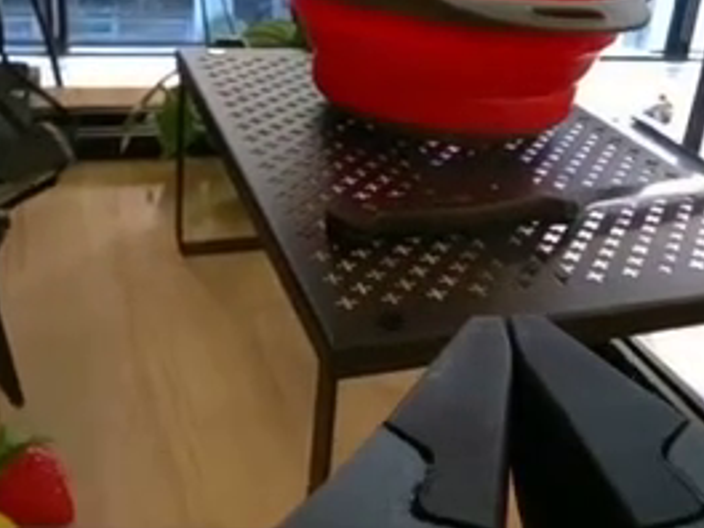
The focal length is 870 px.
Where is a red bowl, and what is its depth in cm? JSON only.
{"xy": [462, 22], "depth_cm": 35.3}
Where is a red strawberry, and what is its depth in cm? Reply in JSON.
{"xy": [25, 492], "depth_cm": 34.8}
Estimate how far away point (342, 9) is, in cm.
36.9
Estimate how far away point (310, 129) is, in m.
0.42
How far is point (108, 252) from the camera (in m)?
0.56
